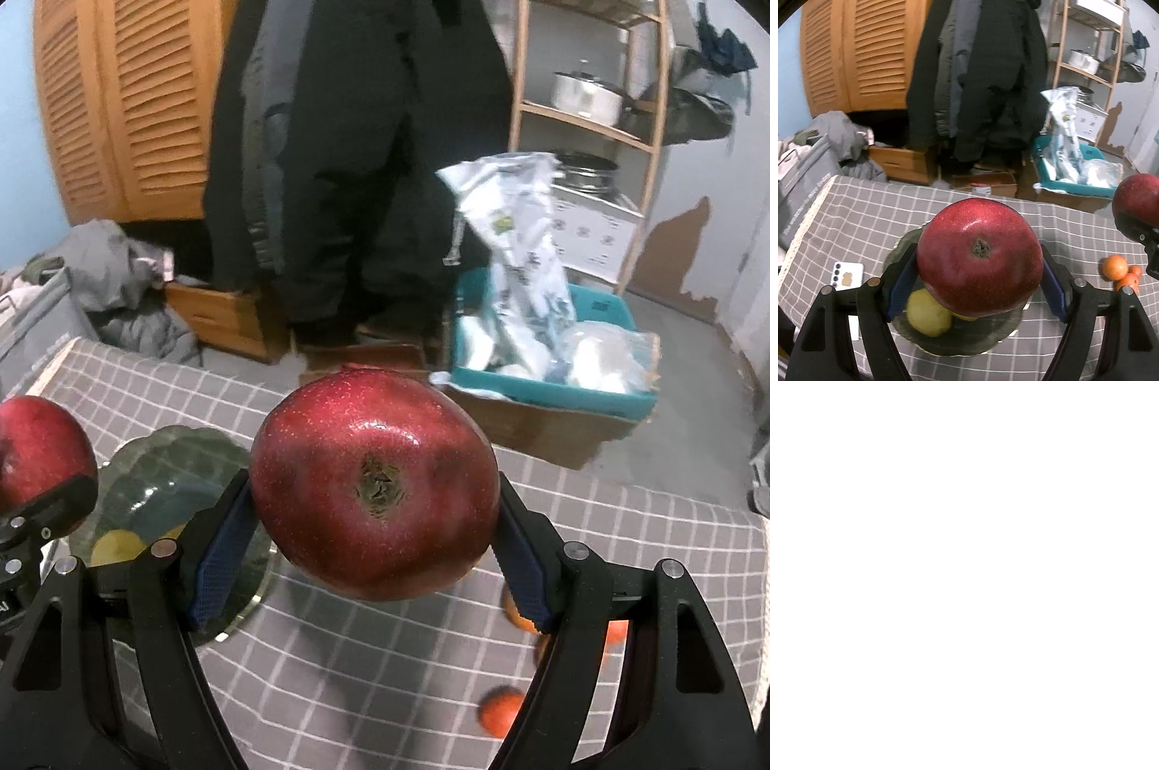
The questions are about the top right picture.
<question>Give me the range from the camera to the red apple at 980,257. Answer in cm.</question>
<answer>About 7.2 cm.</answer>
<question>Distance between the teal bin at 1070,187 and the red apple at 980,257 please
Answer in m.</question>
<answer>About 0.549 m.</answer>
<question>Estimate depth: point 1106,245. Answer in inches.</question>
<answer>About 13.3 in.</answer>
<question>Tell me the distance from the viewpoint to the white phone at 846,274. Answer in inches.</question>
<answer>About 10.4 in.</answer>
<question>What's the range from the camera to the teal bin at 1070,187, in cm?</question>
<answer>About 51.4 cm.</answer>
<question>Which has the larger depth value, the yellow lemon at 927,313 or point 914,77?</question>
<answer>Point 914,77.</answer>
